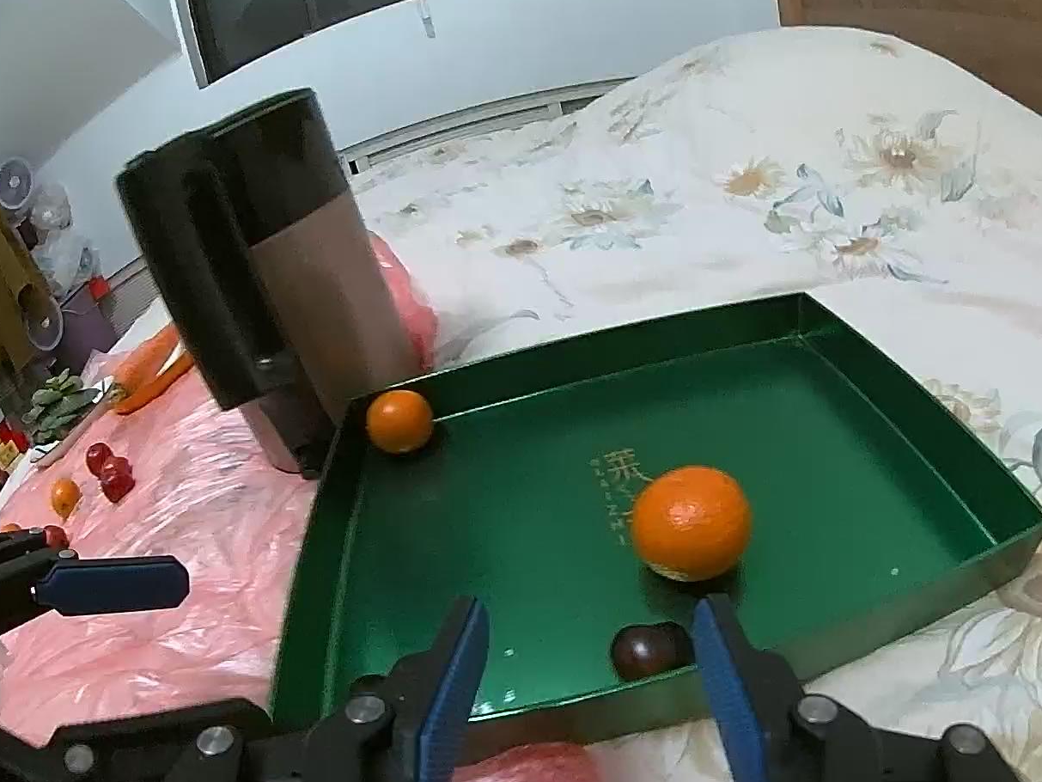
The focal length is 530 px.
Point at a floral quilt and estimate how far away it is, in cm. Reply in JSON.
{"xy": [984, 295], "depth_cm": 30.9}
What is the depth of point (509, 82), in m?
1.55
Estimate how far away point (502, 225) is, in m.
0.58
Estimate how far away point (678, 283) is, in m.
0.39
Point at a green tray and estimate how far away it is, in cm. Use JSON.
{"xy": [889, 519], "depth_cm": 20.6}
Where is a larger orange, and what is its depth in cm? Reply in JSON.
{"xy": [689, 523], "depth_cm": 18.0}
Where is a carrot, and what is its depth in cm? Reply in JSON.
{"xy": [140, 400], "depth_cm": 46.0}
